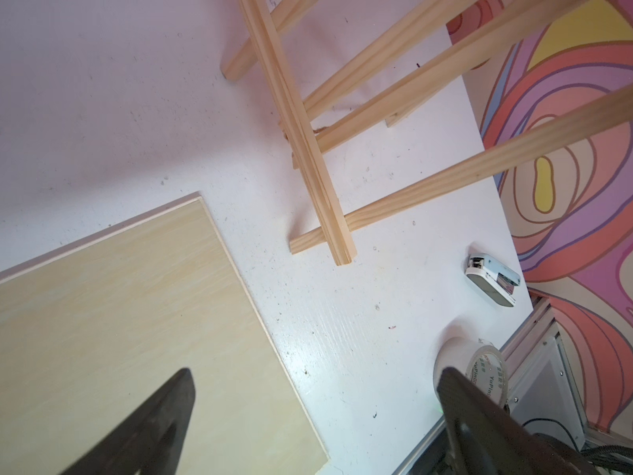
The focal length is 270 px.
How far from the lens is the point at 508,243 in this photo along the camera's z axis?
472 mm

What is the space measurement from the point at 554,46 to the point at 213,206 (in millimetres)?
532

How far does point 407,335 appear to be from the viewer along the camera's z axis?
1.184 feet

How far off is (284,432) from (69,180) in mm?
295

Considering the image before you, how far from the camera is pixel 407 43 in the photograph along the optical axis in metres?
0.165

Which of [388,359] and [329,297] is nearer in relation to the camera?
[329,297]

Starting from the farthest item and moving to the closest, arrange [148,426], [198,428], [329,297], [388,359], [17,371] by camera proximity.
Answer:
1. [388,359]
2. [329,297]
3. [198,428]
4. [17,371]
5. [148,426]

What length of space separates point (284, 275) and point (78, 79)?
24.3cm

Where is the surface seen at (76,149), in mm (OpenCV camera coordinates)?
(-199, -69, 219)

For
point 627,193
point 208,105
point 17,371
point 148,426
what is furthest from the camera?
point 627,193

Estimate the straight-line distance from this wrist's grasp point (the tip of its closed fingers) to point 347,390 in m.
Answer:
0.253

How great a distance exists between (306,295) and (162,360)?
14.6cm

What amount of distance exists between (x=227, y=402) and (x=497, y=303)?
436 mm

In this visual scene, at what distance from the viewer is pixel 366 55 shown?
0.180 m

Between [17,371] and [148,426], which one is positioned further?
[17,371]

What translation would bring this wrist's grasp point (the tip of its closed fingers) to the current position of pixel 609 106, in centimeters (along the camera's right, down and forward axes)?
(13.7, -10.7, 2.7)

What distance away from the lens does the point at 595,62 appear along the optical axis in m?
0.366

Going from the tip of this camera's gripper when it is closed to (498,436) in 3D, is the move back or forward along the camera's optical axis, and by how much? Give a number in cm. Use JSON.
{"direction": "back", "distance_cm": 3.0}

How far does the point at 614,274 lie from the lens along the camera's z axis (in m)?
0.421

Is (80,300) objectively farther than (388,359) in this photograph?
No

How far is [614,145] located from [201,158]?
0.543m

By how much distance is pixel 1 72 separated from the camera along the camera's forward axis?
7.93 inches

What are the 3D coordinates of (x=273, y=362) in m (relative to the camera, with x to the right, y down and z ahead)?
(-0.044, 0.122, 0.277)

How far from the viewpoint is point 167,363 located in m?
0.236

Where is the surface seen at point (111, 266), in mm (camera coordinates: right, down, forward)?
(-172, 23, 222)

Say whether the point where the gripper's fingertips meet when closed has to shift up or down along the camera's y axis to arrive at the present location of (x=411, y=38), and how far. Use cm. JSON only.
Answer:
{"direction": "up", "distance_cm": 16.4}

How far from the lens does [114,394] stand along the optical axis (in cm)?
21.8
